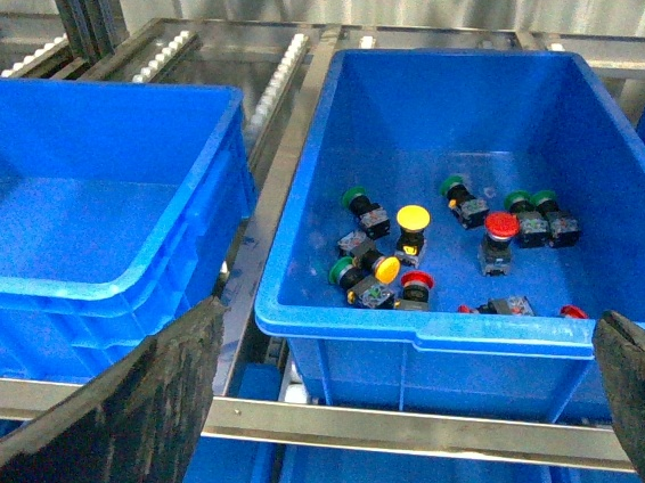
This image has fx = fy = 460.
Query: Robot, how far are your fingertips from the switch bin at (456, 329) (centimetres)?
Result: 22.8
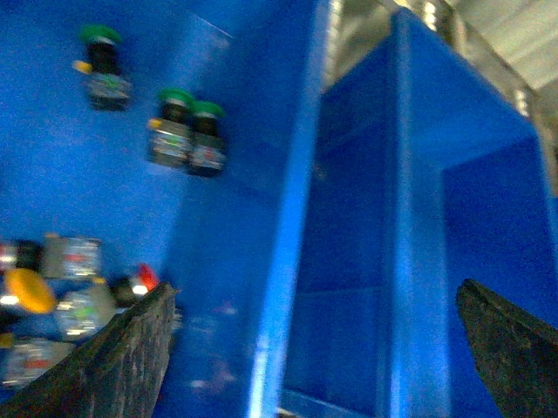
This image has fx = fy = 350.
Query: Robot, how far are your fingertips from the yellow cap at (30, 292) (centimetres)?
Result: 23.7
